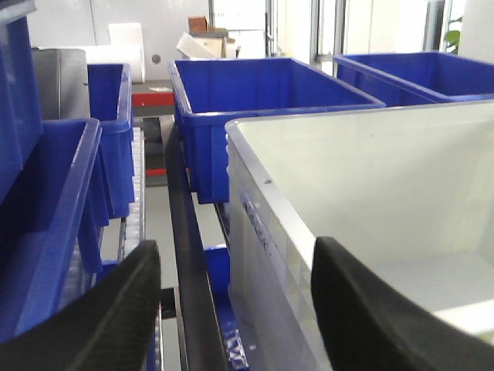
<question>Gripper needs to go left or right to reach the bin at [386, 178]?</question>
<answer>Right.</answer>
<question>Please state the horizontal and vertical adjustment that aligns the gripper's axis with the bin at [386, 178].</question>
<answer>Right by 7.3 inches / down by 4.4 inches.</answer>
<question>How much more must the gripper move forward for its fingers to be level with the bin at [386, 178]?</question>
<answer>Around 13.0 inches.</answer>
